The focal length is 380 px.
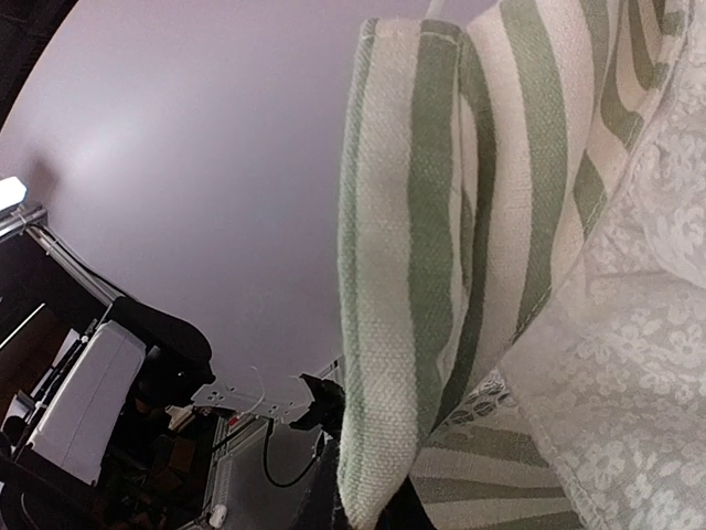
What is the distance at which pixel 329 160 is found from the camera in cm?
67.1

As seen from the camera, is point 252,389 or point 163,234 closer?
point 252,389

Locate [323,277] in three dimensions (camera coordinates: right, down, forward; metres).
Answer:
(-0.063, 0.029, 0.762)

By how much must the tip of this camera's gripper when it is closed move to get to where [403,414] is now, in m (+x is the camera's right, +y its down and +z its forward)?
(0.008, -0.023, -0.024)

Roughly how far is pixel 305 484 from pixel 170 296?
1.546 ft

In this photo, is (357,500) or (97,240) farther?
(97,240)

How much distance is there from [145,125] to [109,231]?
23.5 cm

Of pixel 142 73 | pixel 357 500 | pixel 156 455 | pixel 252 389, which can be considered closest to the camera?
pixel 357 500

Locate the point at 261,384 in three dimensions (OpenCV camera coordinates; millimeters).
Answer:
(-124, 162, 475)

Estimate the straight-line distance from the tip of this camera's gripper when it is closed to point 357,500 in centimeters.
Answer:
2.7

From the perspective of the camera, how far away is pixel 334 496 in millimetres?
66

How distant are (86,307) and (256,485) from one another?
567mm

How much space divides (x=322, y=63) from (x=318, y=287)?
1.434 ft

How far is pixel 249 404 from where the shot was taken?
1.484 ft

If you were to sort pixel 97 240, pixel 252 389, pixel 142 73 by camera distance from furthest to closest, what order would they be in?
1. pixel 97 240
2. pixel 142 73
3. pixel 252 389

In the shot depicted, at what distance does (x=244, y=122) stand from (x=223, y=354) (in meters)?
0.516

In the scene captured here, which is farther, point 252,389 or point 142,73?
point 142,73

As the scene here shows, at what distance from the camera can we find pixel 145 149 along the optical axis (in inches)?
24.12

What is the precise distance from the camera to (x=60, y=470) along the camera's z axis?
0.165m

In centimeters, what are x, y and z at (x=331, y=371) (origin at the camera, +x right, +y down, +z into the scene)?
(-5.3, 24.3, 82.2)

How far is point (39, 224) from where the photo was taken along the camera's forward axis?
0.633 meters

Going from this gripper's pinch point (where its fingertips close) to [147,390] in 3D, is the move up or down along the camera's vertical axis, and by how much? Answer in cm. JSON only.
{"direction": "down", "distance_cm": 8.8}

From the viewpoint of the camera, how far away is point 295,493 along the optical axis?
23.81 inches

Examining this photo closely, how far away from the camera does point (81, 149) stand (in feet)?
1.935

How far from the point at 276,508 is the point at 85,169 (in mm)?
766

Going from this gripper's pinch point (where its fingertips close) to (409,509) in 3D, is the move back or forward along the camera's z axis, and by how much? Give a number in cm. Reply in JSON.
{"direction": "back", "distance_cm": 3.2}

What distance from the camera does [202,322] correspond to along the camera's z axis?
0.776 metres
